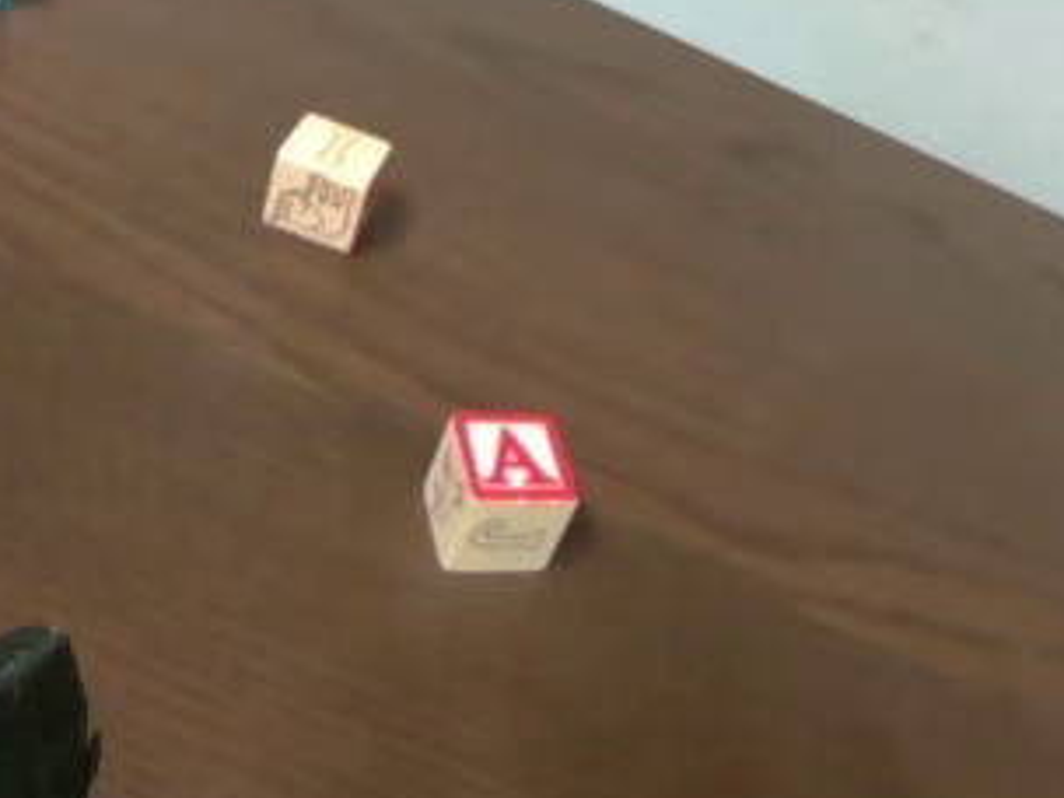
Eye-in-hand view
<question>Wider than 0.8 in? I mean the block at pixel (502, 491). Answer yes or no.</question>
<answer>Yes.</answer>
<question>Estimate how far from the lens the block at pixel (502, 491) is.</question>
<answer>11.2 in.</answer>
